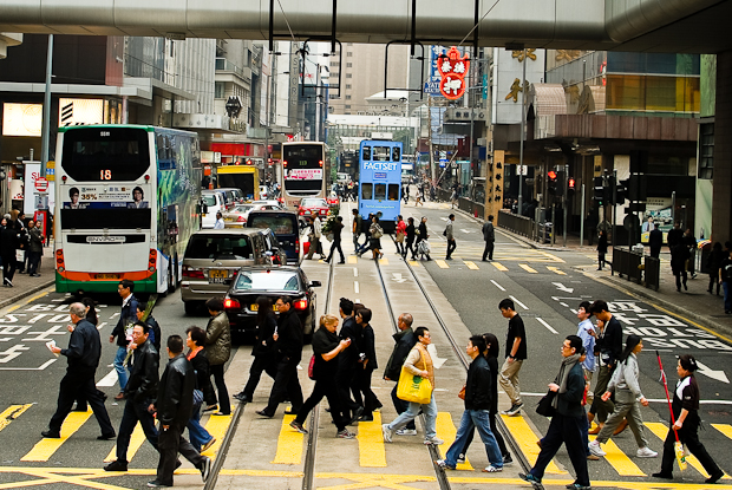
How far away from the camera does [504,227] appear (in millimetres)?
59562

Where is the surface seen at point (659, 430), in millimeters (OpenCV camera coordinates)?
(3988, 2519, 13484)

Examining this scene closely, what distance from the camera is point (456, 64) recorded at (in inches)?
2746

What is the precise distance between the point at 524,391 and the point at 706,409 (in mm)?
2728

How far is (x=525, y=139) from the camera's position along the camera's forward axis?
59812mm

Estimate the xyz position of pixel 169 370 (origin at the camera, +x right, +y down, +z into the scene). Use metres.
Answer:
(-1.92, 1.22, 9.69)

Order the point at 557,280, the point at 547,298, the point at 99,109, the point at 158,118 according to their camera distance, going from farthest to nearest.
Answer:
the point at 158,118 > the point at 99,109 > the point at 557,280 > the point at 547,298

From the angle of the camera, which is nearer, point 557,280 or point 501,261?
point 557,280

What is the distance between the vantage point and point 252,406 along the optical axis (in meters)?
13.8

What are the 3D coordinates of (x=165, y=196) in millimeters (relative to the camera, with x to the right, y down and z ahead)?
(-4914, -1189, 24359)

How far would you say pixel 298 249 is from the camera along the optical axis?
1227 inches

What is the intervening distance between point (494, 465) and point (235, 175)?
58.8 meters

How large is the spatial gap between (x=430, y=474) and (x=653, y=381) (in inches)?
287

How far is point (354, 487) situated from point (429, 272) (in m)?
23.3

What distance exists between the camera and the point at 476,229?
58.8 metres

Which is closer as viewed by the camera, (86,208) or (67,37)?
(86,208)

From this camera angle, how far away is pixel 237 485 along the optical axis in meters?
10.1

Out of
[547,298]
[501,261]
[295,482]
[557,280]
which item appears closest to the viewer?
[295,482]

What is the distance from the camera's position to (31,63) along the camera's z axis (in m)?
50.6

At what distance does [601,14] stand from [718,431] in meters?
13.8

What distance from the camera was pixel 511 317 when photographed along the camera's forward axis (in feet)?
43.9

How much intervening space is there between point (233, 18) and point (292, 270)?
8428 millimetres
